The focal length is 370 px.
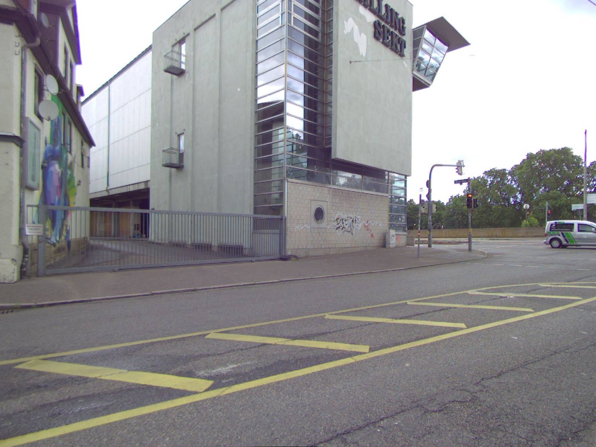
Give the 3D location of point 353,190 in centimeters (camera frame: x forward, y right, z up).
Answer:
(2296, 345, 199)

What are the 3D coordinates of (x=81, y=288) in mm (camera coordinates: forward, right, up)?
(8160, -4910, -1407)

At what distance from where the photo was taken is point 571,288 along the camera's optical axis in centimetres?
896

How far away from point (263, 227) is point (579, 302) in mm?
12109

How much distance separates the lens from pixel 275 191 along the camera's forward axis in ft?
58.0

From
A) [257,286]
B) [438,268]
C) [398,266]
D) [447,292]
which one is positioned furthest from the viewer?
[398,266]

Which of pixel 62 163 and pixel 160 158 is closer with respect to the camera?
pixel 160 158

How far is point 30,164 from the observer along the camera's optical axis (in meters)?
16.7

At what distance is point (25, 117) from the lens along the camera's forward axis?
1603 cm

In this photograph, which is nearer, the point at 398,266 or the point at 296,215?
the point at 398,266

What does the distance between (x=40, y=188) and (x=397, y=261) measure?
18460mm

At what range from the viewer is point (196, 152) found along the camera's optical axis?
791 inches

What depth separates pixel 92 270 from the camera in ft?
34.7

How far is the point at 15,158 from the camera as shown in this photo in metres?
14.1

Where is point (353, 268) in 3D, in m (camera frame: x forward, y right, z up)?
(13.43, 2.02, -1.57)

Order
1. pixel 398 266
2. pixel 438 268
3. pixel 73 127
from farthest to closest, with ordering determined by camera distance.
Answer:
pixel 73 127
pixel 398 266
pixel 438 268

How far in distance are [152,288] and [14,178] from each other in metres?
10.1

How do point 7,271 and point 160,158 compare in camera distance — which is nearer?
point 7,271

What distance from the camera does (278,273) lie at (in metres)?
11.4

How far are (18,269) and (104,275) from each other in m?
2.52

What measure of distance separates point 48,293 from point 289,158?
13856 mm

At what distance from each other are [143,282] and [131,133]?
19.0m

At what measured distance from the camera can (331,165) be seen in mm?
21216
